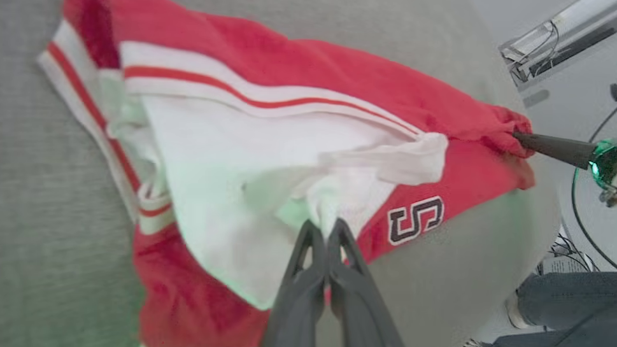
What's nearer the camera in this picture, the spot at pixel (448,306) or the spot at pixel (95,204)?
A. the spot at pixel (95,204)
B. the spot at pixel (448,306)
A
From where this photo was taken, how far away is the spot at pixel (416,20)?
A. 0.344 meters
B. 0.525 meters
A
How far away does the spot at pixel (96,321) sit from the point where this was shot?
A. 0.395 meters
B. 0.211 meters
C. 0.113 meters
D. 0.737 meters
C
Which sits further from the lens, the spot at pixel (256,72) or the spot at pixel (54,42)?
A. the spot at pixel (256,72)
B. the spot at pixel (54,42)
A
From this vantage point, how far off is the spot at pixel (435,125)?
A. 0.423 meters
B. 0.667 meters
C. 0.268 meters
D. 0.170 meters
C
Let me check the distance from the spot at pixel (96,321) to the spot at pixel (95,204).
A. 0.022 meters
B. 0.043 meters
B
